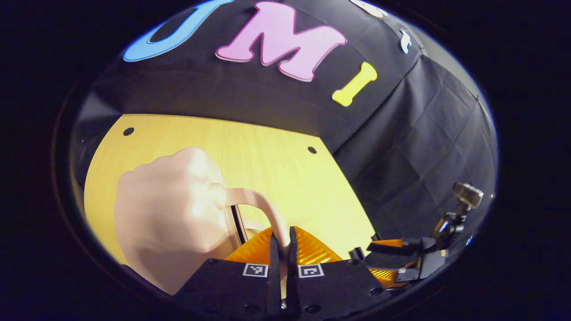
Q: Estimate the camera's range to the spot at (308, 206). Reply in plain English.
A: The distance between the lens and the spot at (308, 206) is 47.1 cm.
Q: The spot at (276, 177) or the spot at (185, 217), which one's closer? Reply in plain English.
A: Checking the spot at (185, 217) against the spot at (276, 177), the one with less depth is the spot at (185, 217).
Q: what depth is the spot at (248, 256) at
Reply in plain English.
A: The estimated depth of the spot at (248, 256) from the camera is 8.1 cm.
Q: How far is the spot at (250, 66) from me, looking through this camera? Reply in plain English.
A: The camera depth at the spot at (250, 66) is 33.9 cm.
